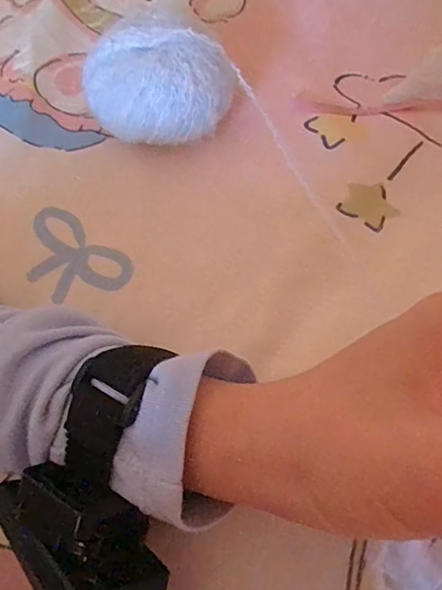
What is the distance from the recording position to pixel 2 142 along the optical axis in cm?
28.2

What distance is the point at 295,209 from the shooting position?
258mm

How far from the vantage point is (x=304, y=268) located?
240mm

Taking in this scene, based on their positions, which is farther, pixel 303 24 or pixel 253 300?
pixel 303 24

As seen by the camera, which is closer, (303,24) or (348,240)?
(348,240)

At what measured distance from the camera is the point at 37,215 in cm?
25.7

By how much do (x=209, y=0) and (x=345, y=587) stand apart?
37.6 centimetres

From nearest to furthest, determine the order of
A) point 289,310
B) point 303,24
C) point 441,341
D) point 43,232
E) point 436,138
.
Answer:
point 441,341
point 289,310
point 43,232
point 436,138
point 303,24

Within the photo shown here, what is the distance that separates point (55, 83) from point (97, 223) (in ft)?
0.386

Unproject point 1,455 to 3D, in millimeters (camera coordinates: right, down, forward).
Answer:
(-81, 59, 174)

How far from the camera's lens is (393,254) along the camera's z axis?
24.5 cm

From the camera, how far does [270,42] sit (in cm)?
32.4

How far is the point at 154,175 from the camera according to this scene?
272 millimetres

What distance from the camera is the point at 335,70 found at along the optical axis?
31.3cm

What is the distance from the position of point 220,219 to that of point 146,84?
0.080 metres

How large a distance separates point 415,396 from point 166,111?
197 millimetres

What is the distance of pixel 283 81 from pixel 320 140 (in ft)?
0.180

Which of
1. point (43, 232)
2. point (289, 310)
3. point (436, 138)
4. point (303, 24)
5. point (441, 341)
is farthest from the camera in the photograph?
point (303, 24)

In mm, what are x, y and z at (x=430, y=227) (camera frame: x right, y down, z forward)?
(114, -36, 256)

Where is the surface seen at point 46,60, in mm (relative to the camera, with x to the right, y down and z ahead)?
(-117, -157, 316)

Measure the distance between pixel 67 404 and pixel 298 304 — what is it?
4.65 inches

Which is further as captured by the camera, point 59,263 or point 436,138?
point 436,138

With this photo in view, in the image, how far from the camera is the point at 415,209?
261 millimetres
